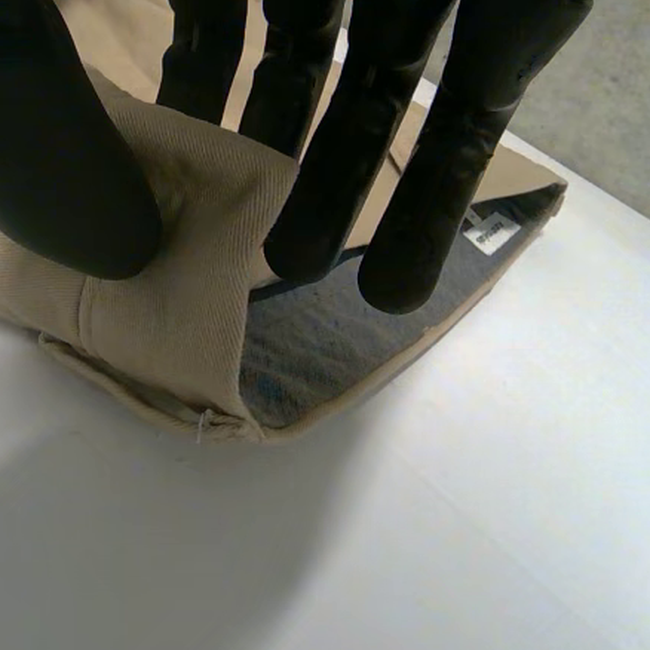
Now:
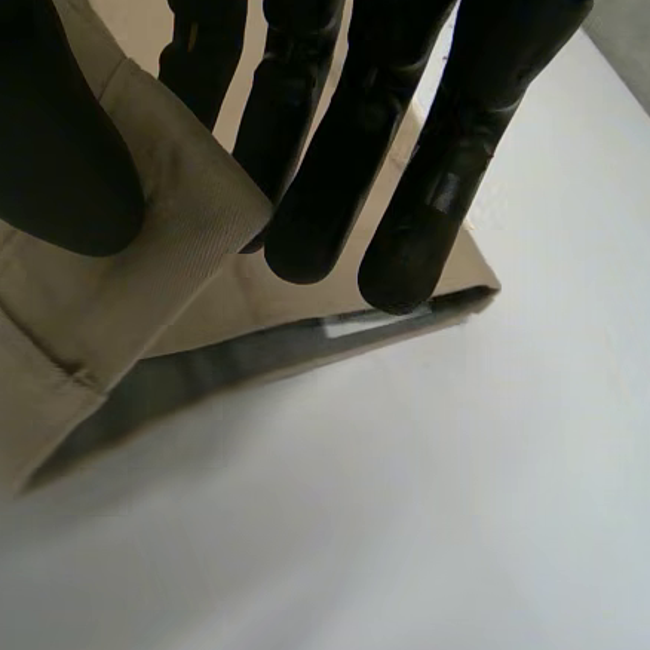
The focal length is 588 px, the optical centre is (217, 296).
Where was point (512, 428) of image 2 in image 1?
[525, 449]
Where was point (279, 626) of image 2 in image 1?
out of view
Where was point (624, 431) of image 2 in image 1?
[640, 415]
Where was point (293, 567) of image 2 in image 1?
out of view
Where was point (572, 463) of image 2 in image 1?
[612, 473]
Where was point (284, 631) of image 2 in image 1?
out of view
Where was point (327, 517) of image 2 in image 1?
out of view
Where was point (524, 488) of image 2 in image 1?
[580, 528]
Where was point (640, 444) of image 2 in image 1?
out of view
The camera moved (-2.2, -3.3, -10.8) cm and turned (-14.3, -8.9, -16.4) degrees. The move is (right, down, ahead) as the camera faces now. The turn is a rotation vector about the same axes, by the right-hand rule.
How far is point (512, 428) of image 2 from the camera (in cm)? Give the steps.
Match in image 1: (525, 449)
Lens distortion: small
Corrected for the turn = (525, 449) rotated by (14.3, 8.9, 16.4) degrees = (592, 404)
Parallax in x = 592 - 512 = 80 px
Pixels from centre = 592 - 217 = 375 px
Depth = (focal length * move right - pixels from centre * move ahead) / parallax = (588 * (-2.2) - 375 * (-10.8)) / 80 = (-1293.6 - (-4050)) / 80 = 2756.4 / 80 = 34.5 cm
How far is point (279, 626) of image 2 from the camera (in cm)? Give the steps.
Match in image 1: out of view, so can't triangulate
Depth by eye ~ 24.3 cm
